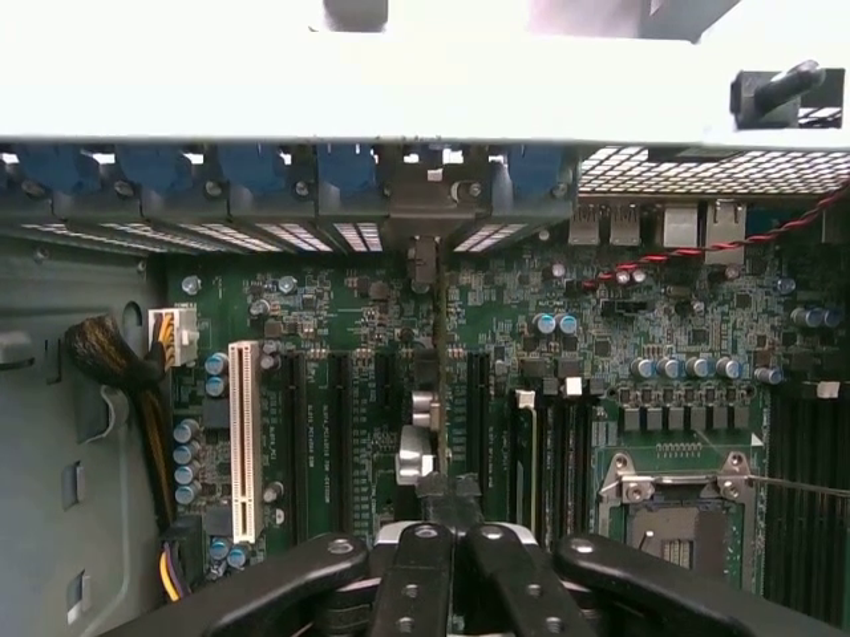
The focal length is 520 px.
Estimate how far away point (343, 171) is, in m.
0.112
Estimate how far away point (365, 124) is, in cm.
8.1
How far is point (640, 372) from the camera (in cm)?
23.5
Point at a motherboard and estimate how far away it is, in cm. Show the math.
Location: (606, 405)
Edges: (172, 394), (774, 409)
Apparent size = √((774 − 172)² + (409 − 394)²) = 602 px
Actual size ≈ 27.7 cm
Depth = focal length × actual size / apparent size = 520 × 27.7 / 602 = 23.9 cm
